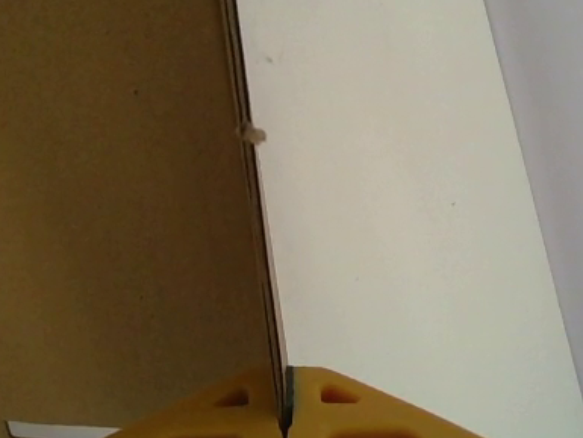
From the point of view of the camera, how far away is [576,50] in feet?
1.43

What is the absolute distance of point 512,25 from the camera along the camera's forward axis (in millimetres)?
455

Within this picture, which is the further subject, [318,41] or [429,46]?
[429,46]

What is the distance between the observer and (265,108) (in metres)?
0.25

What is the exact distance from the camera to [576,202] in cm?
48.6

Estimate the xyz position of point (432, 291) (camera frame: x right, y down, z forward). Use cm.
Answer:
(8.2, 4.2, 34.8)

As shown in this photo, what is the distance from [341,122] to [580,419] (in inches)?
16.21

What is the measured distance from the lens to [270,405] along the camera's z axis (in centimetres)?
8.0

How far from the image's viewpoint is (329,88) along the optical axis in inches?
10.98

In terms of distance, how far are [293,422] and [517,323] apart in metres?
0.40

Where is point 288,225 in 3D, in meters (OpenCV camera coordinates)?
(-0.001, 0.002, 0.259)

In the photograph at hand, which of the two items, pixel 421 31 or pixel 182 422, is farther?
pixel 421 31

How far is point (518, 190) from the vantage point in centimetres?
44.4

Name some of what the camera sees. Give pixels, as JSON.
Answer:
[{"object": "paper box", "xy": [29, 118]}]

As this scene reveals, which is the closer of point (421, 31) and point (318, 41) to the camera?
point (318, 41)

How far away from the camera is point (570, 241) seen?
503 mm

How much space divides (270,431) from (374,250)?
0.24 m

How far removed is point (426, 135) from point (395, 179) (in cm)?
4.2
